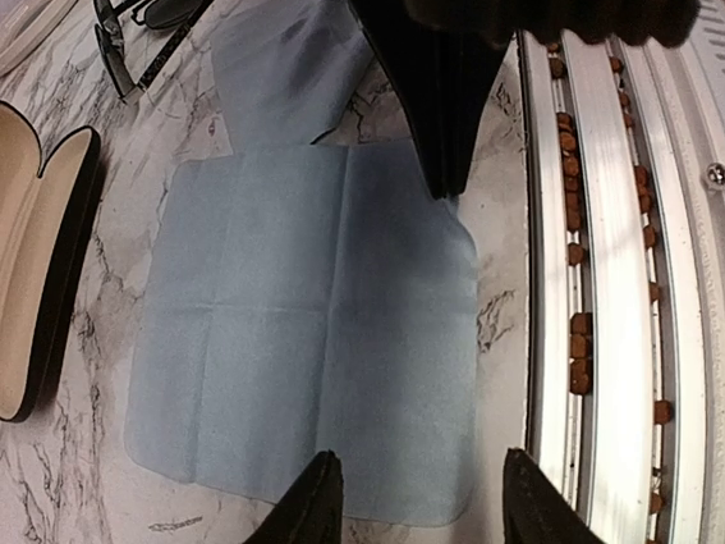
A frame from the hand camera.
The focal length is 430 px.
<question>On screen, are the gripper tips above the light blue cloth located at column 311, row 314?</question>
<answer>No.</answer>
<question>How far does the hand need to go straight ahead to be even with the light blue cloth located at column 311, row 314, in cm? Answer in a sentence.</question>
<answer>Only counting the approach direction, the light blue cloth located at column 311, row 314 is forward of the fingertip plane by 6.0cm.</answer>
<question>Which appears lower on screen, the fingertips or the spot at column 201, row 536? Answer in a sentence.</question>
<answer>The spot at column 201, row 536 is lower in the photo.</answer>
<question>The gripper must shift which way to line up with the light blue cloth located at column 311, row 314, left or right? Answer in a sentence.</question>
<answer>In the photo, the light blue cloth located at column 311, row 314 is found to the left of the gripper.</answer>
